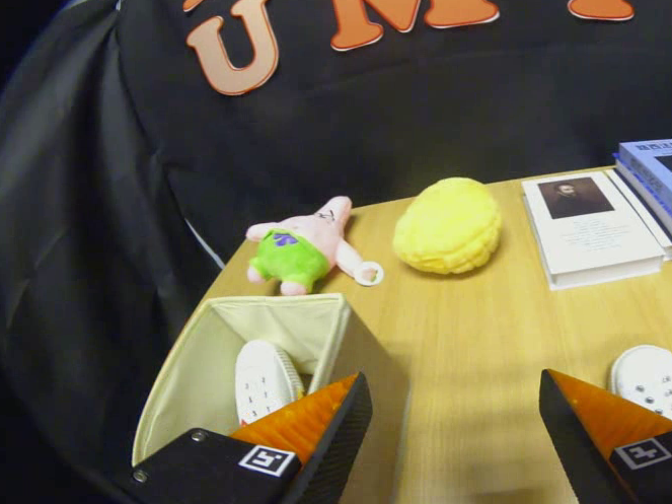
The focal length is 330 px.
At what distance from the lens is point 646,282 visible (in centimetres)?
28.9

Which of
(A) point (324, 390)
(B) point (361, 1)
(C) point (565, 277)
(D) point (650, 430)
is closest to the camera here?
(D) point (650, 430)

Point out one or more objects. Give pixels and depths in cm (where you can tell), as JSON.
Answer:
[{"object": "open beige fabric storage box", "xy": [322, 330]}, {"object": "white shoe", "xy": [264, 380], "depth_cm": 32.0}, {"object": "white book", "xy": [591, 230], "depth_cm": 36.5}, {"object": "yellow round plush", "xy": [447, 225], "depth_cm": 41.5}, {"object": "wooden table", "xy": [484, 350], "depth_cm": 34.0}]

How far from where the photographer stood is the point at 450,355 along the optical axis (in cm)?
35.7

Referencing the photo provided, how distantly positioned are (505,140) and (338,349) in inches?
26.84

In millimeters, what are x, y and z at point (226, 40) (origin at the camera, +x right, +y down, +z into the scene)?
(-370, -627, 700)

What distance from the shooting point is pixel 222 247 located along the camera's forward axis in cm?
120.1

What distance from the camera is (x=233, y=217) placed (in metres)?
1.08

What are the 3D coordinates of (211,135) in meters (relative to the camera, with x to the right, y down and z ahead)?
(-0.404, -0.379, 0.904)

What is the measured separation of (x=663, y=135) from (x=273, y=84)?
1.01 metres

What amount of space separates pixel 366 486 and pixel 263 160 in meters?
0.89

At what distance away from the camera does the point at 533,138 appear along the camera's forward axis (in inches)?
24.61

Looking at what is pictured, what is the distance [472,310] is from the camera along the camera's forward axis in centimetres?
39.7

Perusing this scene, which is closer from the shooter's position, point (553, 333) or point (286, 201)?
point (553, 333)

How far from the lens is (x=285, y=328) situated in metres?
0.32

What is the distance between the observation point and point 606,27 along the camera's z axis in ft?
1.22

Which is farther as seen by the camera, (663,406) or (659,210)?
(659,210)

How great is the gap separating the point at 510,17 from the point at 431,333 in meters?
0.72
